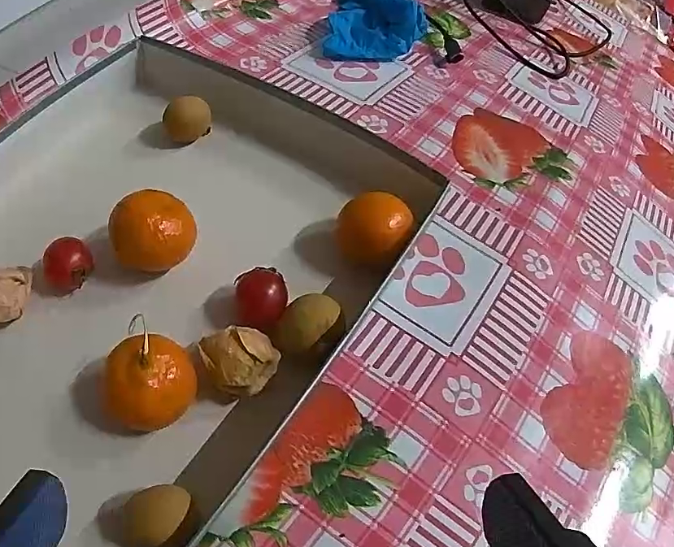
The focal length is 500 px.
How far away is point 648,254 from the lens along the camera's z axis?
28.2cm

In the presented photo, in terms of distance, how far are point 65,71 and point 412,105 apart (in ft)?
0.733

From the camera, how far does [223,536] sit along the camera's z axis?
0.162 metres

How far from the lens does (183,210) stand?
0.204 m

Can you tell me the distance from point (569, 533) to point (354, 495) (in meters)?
0.113

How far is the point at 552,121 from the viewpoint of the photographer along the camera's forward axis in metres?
0.339

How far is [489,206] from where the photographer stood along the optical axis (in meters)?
0.276

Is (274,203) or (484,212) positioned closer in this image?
(274,203)

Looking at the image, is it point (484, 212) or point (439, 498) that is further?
point (484, 212)

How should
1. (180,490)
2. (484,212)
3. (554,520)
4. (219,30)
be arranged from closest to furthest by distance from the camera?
(554,520) → (180,490) → (484,212) → (219,30)

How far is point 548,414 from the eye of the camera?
0.690 ft

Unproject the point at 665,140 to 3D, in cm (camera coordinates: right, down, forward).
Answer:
(29.6, -12.6, 37.0)

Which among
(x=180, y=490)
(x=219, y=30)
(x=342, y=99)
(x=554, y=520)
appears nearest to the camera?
(x=554, y=520)

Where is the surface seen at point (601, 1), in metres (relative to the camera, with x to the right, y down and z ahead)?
(0.473, -0.483, 0.697)

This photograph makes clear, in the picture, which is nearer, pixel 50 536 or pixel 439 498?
pixel 50 536

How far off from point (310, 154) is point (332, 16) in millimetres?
153

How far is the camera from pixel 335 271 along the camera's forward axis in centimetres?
23.1

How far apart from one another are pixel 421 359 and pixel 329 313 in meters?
0.051

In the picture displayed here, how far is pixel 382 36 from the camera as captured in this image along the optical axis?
1.108ft

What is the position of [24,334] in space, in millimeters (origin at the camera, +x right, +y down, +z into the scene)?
(-136, 24, 188)

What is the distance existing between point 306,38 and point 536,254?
227mm

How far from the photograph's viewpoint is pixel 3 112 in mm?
241

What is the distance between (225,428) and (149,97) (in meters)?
0.211
